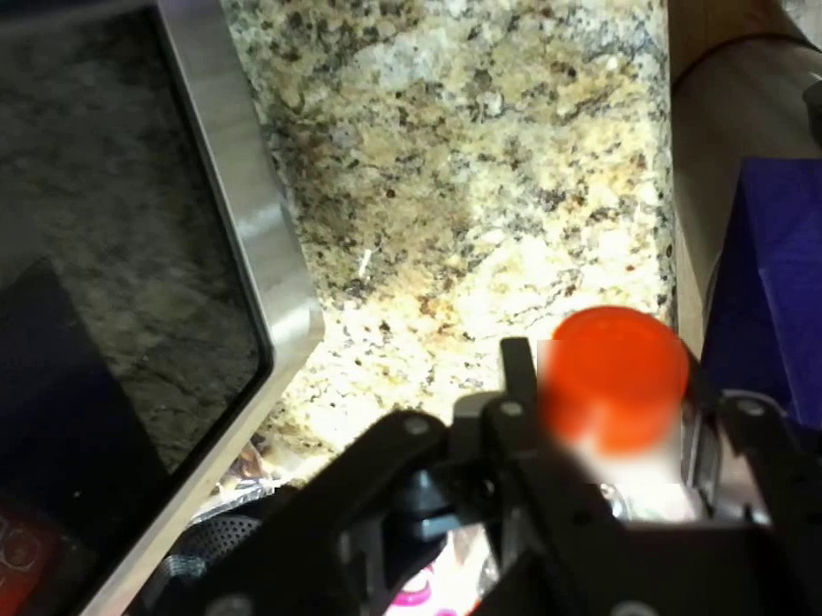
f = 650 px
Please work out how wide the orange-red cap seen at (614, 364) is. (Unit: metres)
0.030 metres
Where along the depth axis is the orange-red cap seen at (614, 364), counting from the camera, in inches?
5.5 inches
